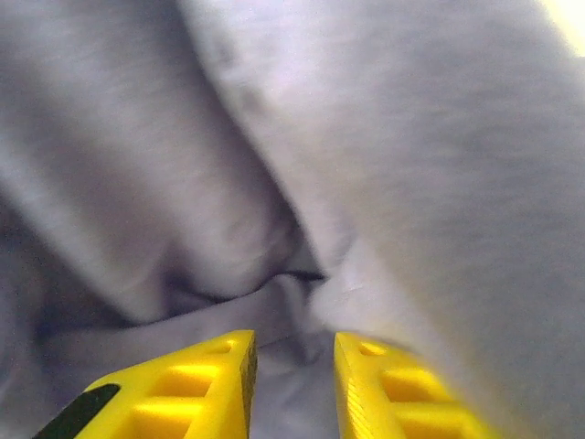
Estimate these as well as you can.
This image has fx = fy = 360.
The z-distance from the camera to the surface at [412, 390] is 3 in.
The estimated distance from the surface at [116, 391] to the surface at [241, 350] is 1 in.
The surface at [401, 407] and the surface at [232, 415] sit about 1 in from each other.
The distance between the camera and the surface at [241, 350] comes out to 3 in.
